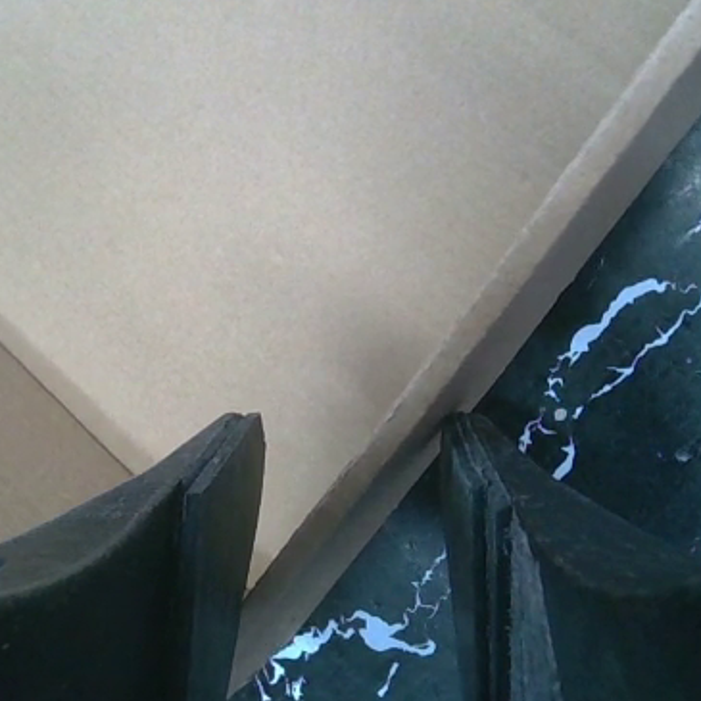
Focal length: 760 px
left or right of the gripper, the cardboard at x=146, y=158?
left
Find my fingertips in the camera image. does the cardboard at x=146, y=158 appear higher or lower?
higher
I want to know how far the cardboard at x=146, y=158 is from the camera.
around 7.9 inches
